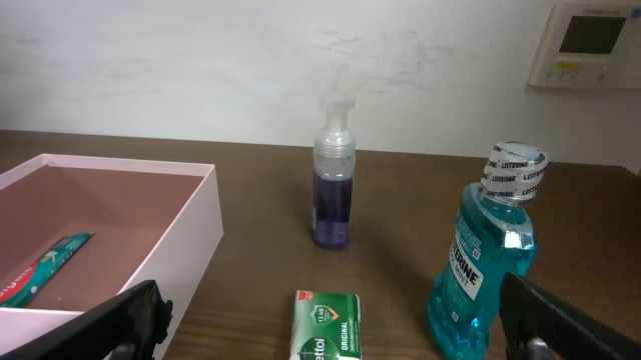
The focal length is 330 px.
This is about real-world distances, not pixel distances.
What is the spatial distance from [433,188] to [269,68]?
0.34 metres

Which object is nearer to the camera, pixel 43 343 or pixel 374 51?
pixel 43 343

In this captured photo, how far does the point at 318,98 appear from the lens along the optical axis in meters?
0.59

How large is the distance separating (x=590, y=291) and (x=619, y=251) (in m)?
0.11

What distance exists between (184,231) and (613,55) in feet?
2.31

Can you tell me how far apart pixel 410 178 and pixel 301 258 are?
0.26 meters

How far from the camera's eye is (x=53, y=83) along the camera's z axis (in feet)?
1.98

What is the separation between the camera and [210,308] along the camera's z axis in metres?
0.29

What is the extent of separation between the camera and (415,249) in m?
0.38

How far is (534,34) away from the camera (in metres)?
0.53

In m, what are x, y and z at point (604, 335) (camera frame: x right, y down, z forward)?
(0.054, 0.030, 0.061)

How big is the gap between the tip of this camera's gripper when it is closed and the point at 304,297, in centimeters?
18.9

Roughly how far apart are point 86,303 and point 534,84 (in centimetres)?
70.5

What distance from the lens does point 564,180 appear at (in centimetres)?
56.0

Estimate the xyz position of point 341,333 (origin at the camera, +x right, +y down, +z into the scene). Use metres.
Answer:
(0.018, 0.116, 0.242)

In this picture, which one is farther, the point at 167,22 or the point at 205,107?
the point at 205,107

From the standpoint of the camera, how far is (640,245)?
1.337ft

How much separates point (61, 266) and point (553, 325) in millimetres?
406

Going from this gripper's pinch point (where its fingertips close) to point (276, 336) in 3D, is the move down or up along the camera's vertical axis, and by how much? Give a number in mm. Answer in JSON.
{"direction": "down", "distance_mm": 98}

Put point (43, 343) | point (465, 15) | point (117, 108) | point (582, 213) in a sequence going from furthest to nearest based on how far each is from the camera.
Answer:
point (117, 108) → point (465, 15) → point (582, 213) → point (43, 343)

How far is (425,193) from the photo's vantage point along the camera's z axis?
0.49 metres

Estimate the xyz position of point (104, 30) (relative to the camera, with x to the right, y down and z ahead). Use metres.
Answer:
(-0.368, -0.257, 0.556)

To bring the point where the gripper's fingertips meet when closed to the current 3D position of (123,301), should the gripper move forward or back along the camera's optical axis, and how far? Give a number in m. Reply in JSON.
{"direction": "back", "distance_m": 0.020}

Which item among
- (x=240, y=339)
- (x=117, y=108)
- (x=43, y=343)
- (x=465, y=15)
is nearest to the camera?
(x=43, y=343)

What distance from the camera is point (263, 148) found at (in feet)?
2.03

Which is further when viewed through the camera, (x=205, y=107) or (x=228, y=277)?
(x=205, y=107)

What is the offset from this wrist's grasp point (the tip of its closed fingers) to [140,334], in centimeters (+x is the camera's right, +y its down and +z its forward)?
(-4.2, 0.3, -1.8)
